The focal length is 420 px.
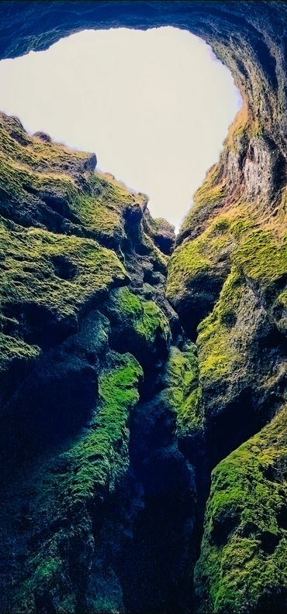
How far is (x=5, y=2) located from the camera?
52.5 ft

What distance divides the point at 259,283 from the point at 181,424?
677 centimetres

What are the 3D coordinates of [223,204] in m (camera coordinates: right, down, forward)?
(5.14, -6.62, 27.31)

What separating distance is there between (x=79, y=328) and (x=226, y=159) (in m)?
18.3

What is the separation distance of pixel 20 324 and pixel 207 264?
12.2 metres

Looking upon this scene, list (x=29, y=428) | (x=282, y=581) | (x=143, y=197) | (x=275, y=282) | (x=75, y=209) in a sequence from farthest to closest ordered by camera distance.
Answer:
(x=143, y=197), (x=75, y=209), (x=275, y=282), (x=29, y=428), (x=282, y=581)

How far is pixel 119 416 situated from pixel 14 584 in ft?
20.7

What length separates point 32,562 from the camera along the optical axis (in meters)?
11.2

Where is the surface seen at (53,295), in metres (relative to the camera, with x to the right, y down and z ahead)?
(-3.34, -0.43, 15.61)

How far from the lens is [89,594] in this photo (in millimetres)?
11680

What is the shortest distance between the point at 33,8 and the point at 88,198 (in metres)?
9.10

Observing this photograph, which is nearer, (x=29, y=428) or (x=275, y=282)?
(x=29, y=428)

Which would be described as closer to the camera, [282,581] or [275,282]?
[282,581]

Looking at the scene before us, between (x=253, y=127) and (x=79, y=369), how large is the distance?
17184mm

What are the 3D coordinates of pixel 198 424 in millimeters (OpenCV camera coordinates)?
(2286, 4859, 17406)

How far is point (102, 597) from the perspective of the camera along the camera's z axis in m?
11.9

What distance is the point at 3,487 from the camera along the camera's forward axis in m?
12.5

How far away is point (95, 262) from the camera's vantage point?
19062mm

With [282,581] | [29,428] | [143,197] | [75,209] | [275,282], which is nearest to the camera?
[282,581]

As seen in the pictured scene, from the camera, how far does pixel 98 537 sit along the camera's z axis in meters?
13.3

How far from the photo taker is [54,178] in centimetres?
2150

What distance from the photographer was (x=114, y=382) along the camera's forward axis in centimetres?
1714
